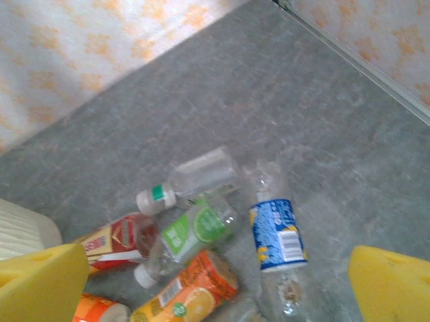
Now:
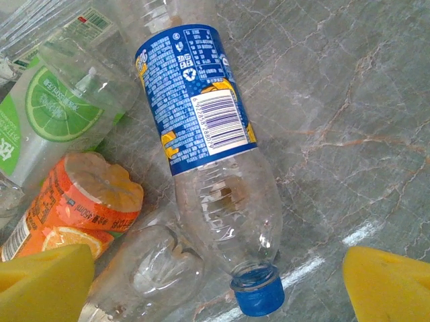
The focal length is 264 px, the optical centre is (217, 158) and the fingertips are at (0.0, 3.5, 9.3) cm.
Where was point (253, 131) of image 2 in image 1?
[306, 253]
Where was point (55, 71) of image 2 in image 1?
[211, 208]
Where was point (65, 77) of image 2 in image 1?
[216, 212]
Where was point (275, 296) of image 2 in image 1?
out of view
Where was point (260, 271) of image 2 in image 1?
out of view
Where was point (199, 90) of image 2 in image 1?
[281, 229]
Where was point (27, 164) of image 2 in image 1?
[184, 251]
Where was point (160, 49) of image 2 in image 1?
[265, 207]
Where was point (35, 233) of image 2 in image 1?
[186, 288]
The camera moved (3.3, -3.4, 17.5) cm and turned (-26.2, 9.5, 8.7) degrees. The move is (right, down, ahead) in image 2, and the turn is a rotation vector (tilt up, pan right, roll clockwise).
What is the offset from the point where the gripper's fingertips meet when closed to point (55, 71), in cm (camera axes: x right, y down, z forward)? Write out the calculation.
In image 1: (211, 208)
Lens distortion: small
Without the rotation = (211, 208) rotated by (26.2, -9.5, -8.7) degrees = (164, 89)
Disparity in x = 164 - 55 = 109 px
Pixels from centre = 164 - 217 = -53 px
Depth = (focal length * move right - pixels from centre * move ahead) / disparity = (264 * 3.3 - (-53) * 17.5) / 109 = (871.2 - (-927.5)) / 109 = 1798.7 / 109 = 16.5 cm
Right of the camera: about -10.3 cm
Down from the camera: about -5.6 cm
Offset = (right, down, depth) - fingertips = (-10.3, -5.6, 16.5) - (0.0, 3.5, 9.3) = (-10.3, -9.1, 7.2) cm
Would the fingertips close on that exact spot? no
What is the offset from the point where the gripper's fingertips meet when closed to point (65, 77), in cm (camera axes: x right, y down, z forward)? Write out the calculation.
In image 1: (216, 212)
Lens distortion: small
Without the rotation = (216, 212) rotated by (26.2, -9.5, -8.7) degrees = (170, 92)
Disparity in x = 170 - 65 = 105 px
Pixels from centre = 170 - 217 = -47 px
Depth = (focal length * move right - pixels from centre * move ahead) / disparity = (264 * 3.3 - (-47) * 17.5) / 105 = (871.2 - (-822.5)) / 105 = 1693.7 / 105 = 16.1 cm
Right of the camera = (x - centre x) * depth / focal length = (65 - 217) * 16.1 / 264 = -9.3 cm
Down from the camera = (y - centre y) * depth / focal length = (77 - 158) * 16.1 / 264 = -4.9 cm
Offset = (right, down, depth) - fingertips = (-9.3, -4.9, 16.1) - (0.0, 3.5, 9.3) = (-9.3, -8.4, 6.8) cm
Would the fingertips close on that exact spot? no
